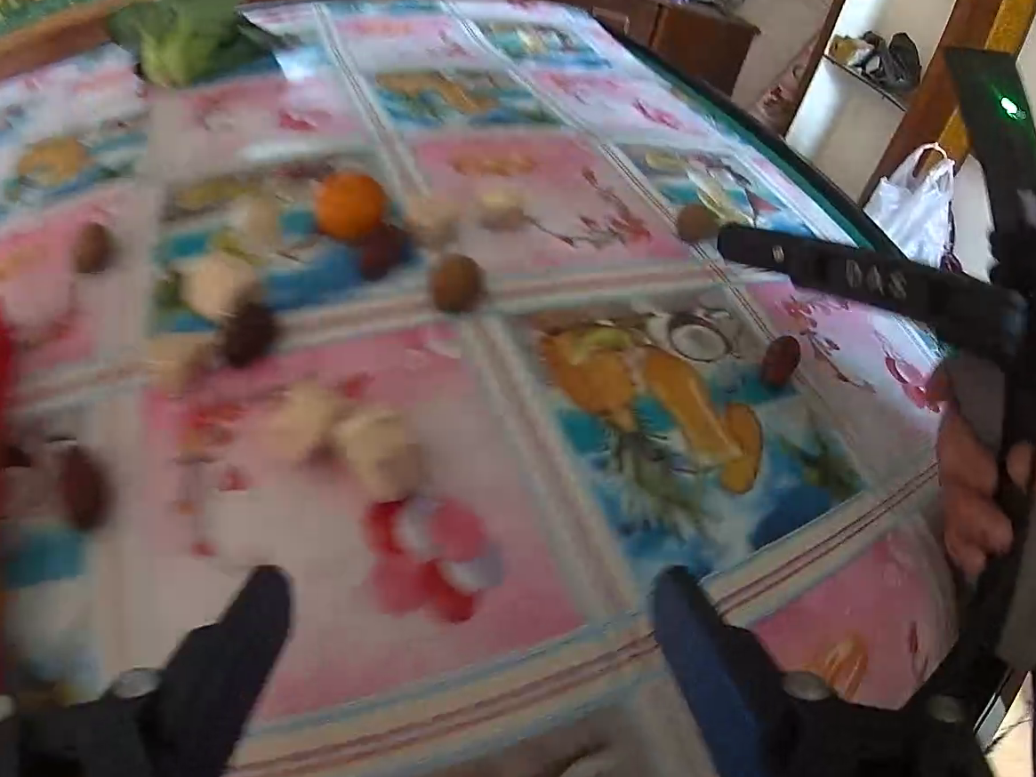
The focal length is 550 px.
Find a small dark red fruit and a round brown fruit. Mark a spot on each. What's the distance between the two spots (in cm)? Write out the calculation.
Small dark red fruit: pixel (780, 360), depth ≈ 21.3 cm
Round brown fruit: pixel (455, 283), depth ≈ 20.2 cm
Difference in the image plane ≈ 14.5 cm
Depth difference = 21.3 - 20.2 = 1.1 cm
Straight-line distance = √(difference in the image plane² + depth difference²) = √(14.5² + 1.1²) = 14.5 cm
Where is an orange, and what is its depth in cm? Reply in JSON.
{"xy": [349, 204], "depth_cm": 21.5}
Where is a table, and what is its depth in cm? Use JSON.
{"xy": [565, 647], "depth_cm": 14.5}
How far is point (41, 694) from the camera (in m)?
0.111
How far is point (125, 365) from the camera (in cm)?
18.1
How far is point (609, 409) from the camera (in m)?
0.197
